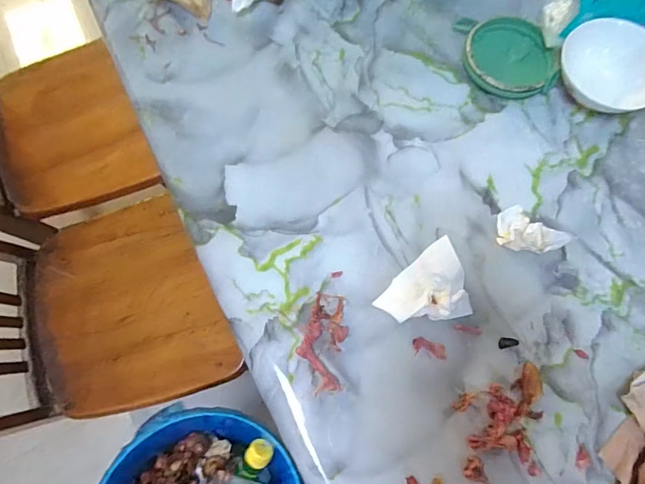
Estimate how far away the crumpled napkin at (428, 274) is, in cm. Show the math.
Endpoints: (372, 304), (470, 304)
True size: about 12.5 cm
Size in the image = 470 - 372 = 98 px
Focal length: about 440 px
Depth = focal length * true size / size in the image = 440 * 12.5 / 98 = 56.1 cm
